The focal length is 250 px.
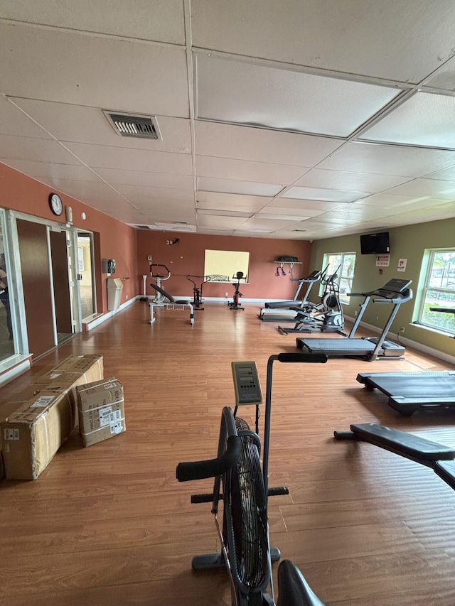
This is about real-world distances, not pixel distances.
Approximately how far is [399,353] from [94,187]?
5791mm

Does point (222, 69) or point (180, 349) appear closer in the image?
point (222, 69)

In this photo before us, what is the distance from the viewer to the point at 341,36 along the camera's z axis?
3.55ft

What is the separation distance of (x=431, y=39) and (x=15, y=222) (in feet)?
13.7

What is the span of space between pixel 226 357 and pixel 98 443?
2.31 meters

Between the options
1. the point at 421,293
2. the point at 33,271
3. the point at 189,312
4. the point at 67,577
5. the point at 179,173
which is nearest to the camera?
the point at 67,577

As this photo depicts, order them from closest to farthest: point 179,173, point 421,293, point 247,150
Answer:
point 247,150
point 179,173
point 421,293

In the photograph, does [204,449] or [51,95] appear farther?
[204,449]

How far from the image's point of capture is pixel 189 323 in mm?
6211

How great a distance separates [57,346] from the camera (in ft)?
13.9

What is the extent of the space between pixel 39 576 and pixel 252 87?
2.82 meters

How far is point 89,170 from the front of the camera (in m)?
2.93

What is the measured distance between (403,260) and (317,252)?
3985 mm

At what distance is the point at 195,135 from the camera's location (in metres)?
1.97

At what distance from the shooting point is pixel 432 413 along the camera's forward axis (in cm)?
287

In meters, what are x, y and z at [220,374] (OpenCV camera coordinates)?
(-0.10, 1.01, 3.49)

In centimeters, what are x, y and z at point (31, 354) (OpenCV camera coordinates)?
(-279, 73, 350)

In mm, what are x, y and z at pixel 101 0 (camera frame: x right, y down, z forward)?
(-506, -1215, 984)

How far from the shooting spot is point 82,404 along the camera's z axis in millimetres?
2014

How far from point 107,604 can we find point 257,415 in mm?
1070

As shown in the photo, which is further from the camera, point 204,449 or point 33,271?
point 33,271

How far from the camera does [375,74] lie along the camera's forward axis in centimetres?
129

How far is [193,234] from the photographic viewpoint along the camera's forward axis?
9.05 m
